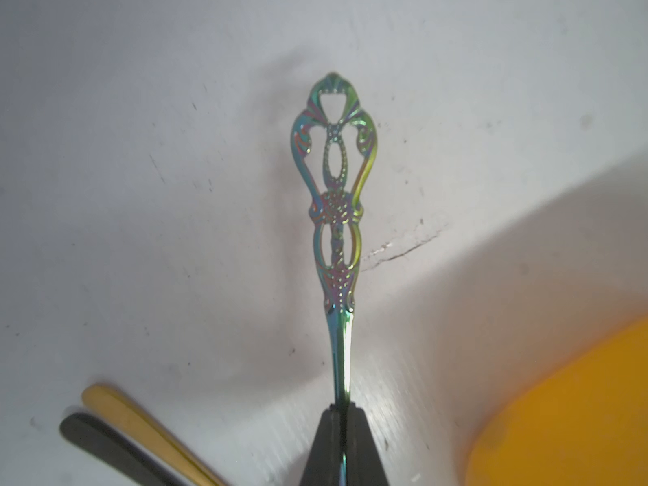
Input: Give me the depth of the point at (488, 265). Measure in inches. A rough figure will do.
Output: Approximately 5 inches.
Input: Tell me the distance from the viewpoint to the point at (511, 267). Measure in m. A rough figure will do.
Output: Approximately 0.12 meters.
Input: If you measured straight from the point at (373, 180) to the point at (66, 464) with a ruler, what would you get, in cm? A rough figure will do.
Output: Approximately 17 centimeters.
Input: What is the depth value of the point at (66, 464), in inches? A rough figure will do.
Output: Approximately 4 inches.
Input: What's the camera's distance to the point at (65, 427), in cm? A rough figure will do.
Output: Approximately 11 centimeters.
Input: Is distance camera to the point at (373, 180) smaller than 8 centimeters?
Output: No.
